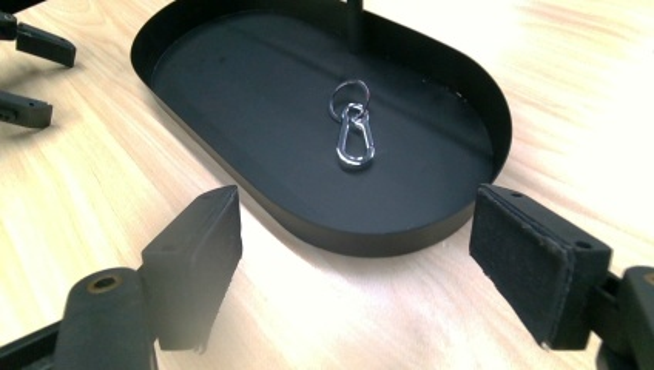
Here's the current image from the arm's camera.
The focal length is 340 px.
the silver carabiner at (x=352, y=162) grasp width (centimeters): 2.0
more distant of the black oval tray at (x=244, y=62) / the silver carabiner at (x=352, y=162): black oval tray
